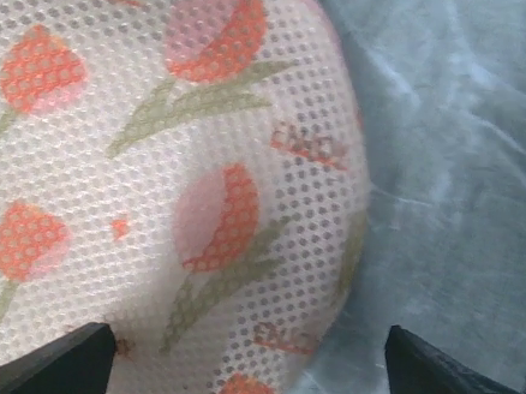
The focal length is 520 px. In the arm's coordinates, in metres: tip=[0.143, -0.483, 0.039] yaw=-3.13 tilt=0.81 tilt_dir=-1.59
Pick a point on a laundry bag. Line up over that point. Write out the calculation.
Laundry bag: pixel (63, 157)
Where the gripper would land: (247, 333)
Gap right in the image ≈ -0.049 m
Gap up in the image ≈ 0.049 m
Image right, in the arm's axes = (cos(yaw), sin(yaw)) = (cos(-3.13), sin(-3.13)) = (-1.000, -0.012)
Image up, in the arm's axes = (-sin(yaw), cos(yaw)) = (0.012, -1.000)
Move = gap right × image right + gap up × image up = -0.049 × (-1.000, -0.012) + 0.049 × (0.012, -1.000) = (0.050, -0.048) m
New position = tip + move = (0.143, -0.483) + (0.050, -0.048) = (0.193, -0.531) m
Distance to move = √(0.050² + (-0.048)²) = 0.069 m
Already lined up (within 0.02 m)? 0.069 ≥ 0.02, so no
